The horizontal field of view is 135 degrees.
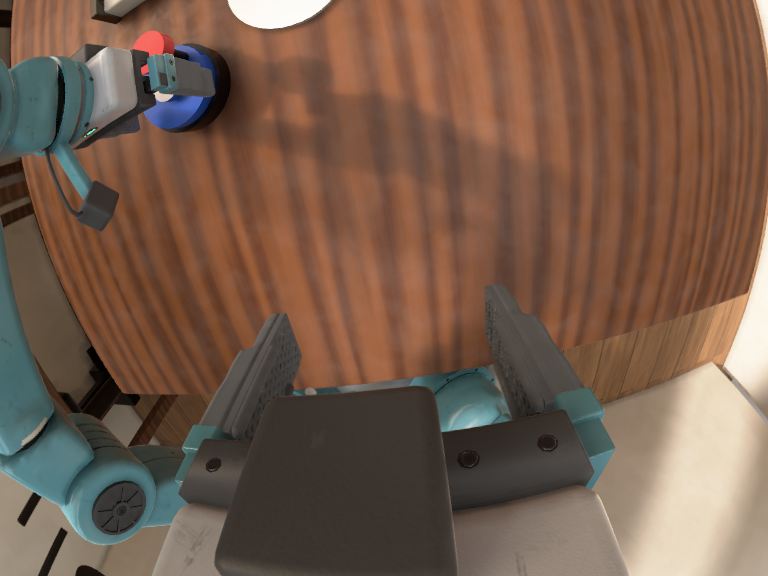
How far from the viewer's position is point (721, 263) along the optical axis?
381 mm

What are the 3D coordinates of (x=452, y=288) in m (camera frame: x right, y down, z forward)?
(0.088, 0.001, 0.415)

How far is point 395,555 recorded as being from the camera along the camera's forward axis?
28 millimetres

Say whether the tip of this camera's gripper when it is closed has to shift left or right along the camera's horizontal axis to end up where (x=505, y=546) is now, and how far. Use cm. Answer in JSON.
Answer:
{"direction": "right", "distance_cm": 1.9}

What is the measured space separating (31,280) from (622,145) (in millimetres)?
2388

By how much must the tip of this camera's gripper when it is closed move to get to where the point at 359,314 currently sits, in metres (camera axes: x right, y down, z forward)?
(-0.034, 0.018, 0.277)

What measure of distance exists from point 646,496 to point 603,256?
153.6 cm

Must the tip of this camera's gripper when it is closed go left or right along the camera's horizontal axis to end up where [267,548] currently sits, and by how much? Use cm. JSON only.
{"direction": "left", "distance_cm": 1.6}

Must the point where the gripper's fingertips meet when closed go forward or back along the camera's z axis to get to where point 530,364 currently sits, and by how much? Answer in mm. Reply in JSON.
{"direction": "back", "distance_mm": 62}

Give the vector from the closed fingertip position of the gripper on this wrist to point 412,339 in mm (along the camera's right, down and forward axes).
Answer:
(38, 54, 294)

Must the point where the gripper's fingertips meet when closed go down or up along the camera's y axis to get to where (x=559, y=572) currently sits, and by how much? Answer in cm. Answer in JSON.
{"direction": "down", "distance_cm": 2.9}

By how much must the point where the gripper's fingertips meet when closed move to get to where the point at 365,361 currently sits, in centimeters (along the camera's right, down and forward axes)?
(-2.9, 9.0, 31.4)

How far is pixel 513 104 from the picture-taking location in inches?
12.18

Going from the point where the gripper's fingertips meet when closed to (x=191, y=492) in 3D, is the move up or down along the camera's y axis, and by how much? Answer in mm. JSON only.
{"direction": "down", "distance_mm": 31}

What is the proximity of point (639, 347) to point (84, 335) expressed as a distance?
3.260 m

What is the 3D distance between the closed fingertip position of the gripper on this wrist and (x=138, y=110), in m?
0.238

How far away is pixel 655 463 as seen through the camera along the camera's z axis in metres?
1.105

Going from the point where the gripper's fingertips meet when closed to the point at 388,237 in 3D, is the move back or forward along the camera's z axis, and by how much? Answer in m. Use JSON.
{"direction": "forward", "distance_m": 0.229}

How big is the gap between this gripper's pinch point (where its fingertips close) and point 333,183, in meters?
0.249

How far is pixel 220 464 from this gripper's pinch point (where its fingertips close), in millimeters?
104
